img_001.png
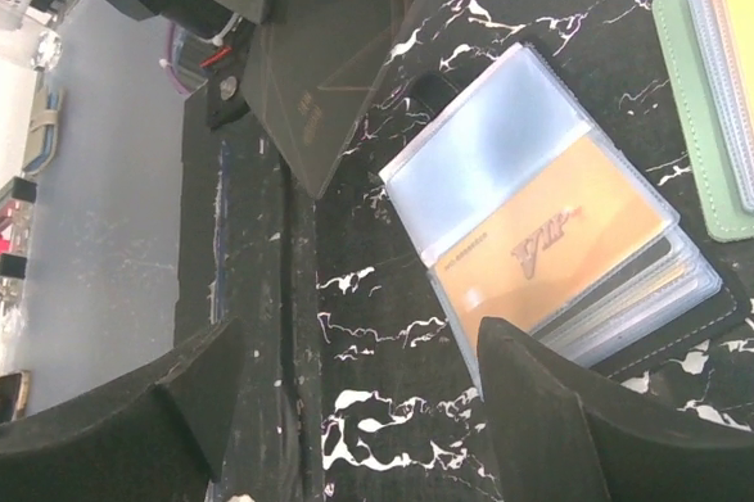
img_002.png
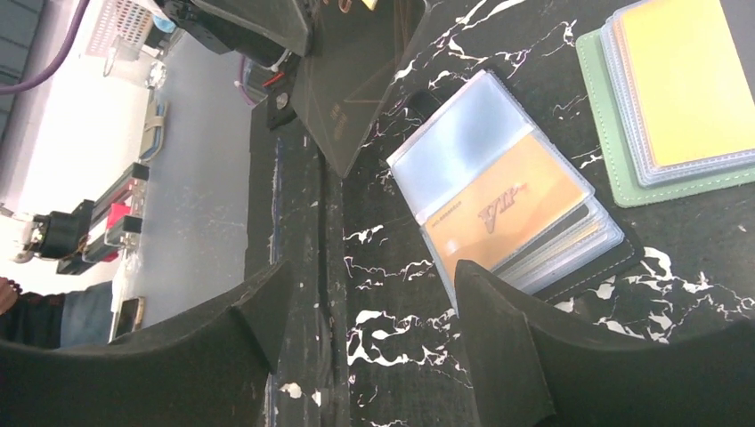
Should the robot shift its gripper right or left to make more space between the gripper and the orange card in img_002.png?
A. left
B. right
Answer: A. left
